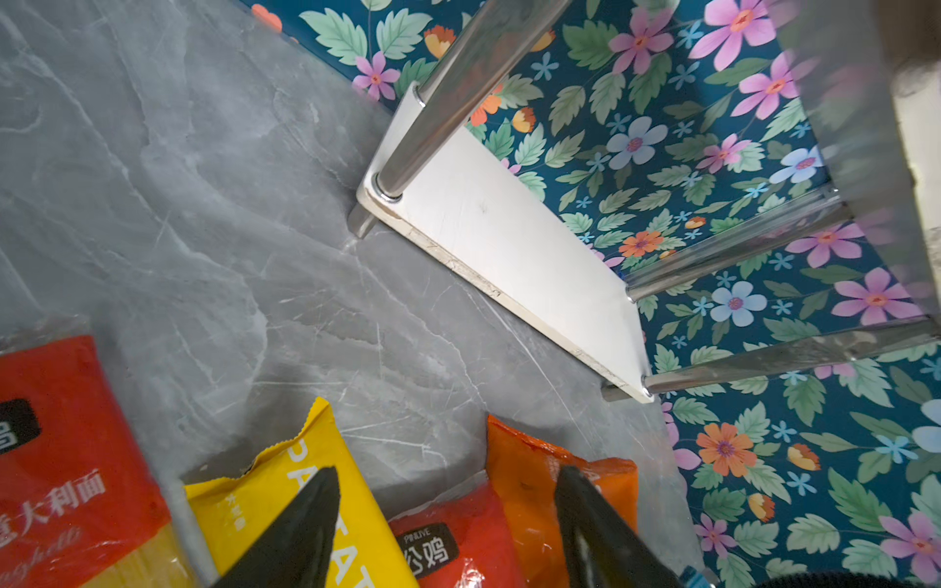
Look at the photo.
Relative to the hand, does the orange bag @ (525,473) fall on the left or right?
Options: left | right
right
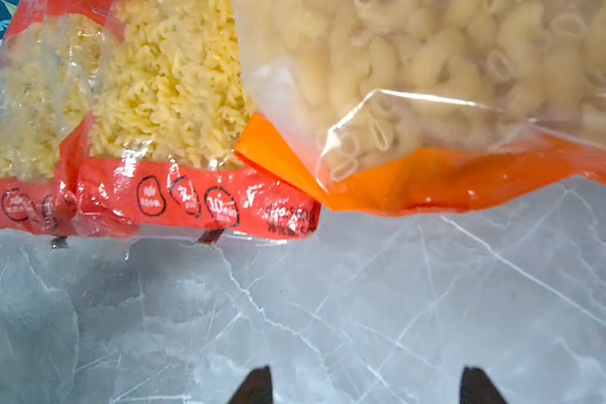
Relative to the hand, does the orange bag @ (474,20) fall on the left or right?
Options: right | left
right
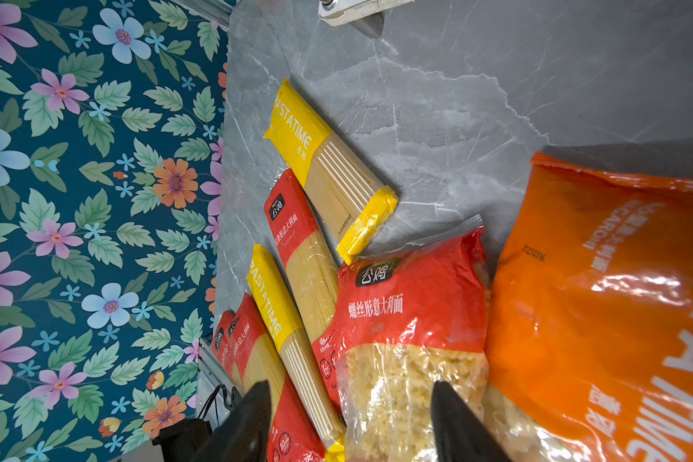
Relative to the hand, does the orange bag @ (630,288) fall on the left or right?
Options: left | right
right
